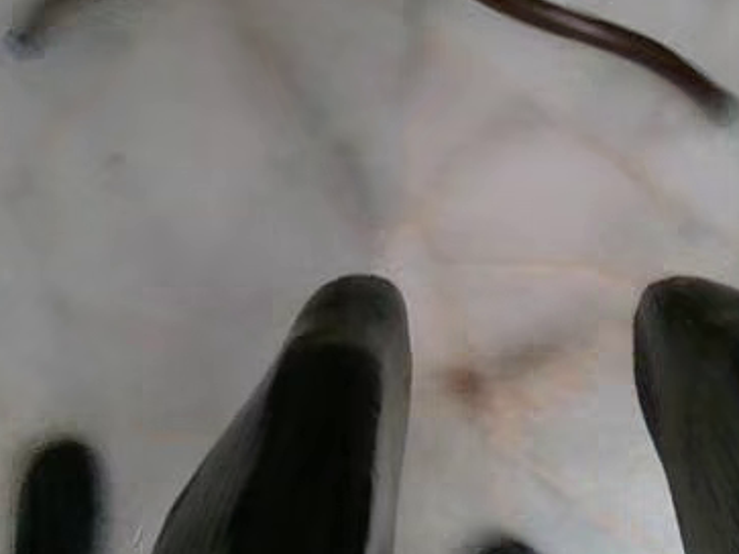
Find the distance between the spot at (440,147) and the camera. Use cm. It's roughly 69.4 centimetres from the lens.
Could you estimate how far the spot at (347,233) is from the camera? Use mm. Roughly 689 millimetres.
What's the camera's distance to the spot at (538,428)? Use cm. Maybe 63.1 centimetres.
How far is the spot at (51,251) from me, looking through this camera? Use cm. About 72.8 centimetres.
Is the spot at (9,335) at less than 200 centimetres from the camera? yep
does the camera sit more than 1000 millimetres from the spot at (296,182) nope
